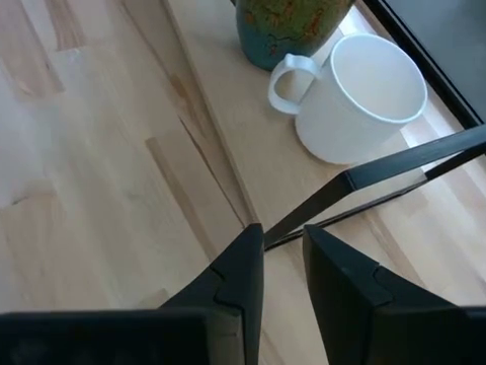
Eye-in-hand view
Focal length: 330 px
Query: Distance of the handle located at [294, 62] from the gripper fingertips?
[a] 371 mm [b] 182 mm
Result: b
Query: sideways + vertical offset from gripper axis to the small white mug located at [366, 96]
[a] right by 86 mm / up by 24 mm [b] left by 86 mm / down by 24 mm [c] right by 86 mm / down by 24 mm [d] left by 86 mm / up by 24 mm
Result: a
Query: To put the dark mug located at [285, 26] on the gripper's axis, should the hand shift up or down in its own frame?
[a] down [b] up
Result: b
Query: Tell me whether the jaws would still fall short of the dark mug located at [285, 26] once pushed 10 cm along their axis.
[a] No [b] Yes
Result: b
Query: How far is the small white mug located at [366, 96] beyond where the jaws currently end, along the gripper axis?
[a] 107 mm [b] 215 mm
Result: b
